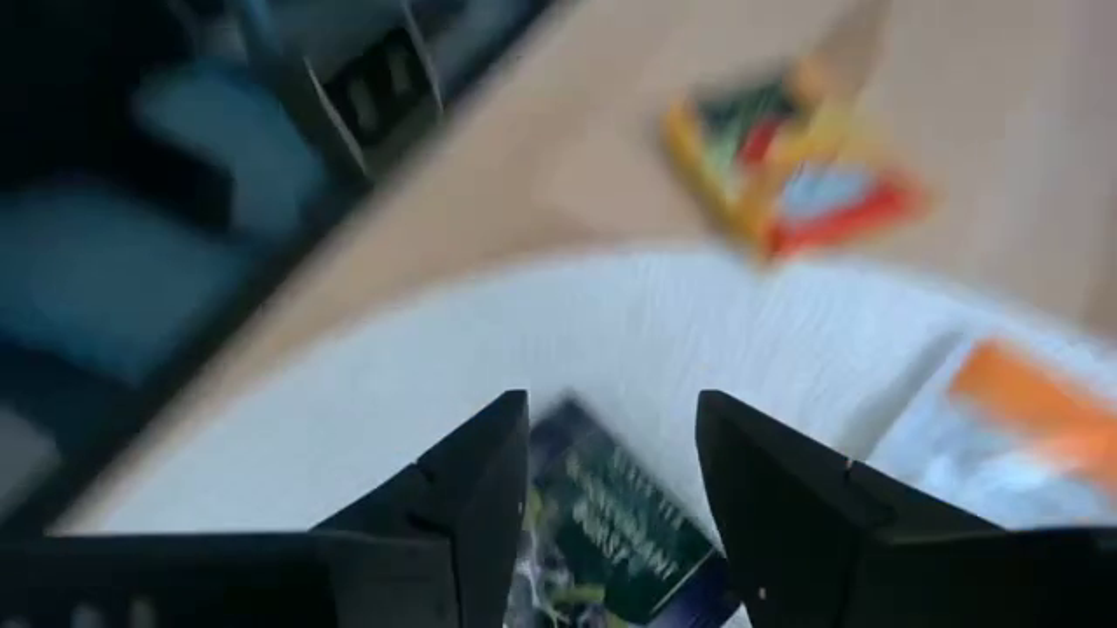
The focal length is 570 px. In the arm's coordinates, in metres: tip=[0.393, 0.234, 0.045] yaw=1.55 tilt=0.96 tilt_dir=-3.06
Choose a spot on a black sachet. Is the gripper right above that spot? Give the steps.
Black sachet: pixel (609, 522)
Where the gripper would land: (635, 486)
Offset right in the image ≈ -0.007 m
Offset up in the image ≈ -0.009 m
Image right, in the arm's axes = (cos(yaw), sin(yaw)) = (cos(1.55), sin(1.55)) = (0.021, 1.000)
Image up, in the arm's axes = (-sin(yaw), cos(yaw)) = (-1.000, 0.021)
Move = offset right × image right + offset up × image up = -0.007 × (0.021, 1.000) + (-0.009) × (-1.000, 0.021) = (0.009, -0.007) m
Goal = tip + move = (0.393, 0.234) + (0.009, -0.007) = (0.402, 0.227) m
Distance to move = √(0.009² + (-0.007)²) = 0.011 m
Lined up (within 0.02 m)? 0.011 < 0.02, so yes
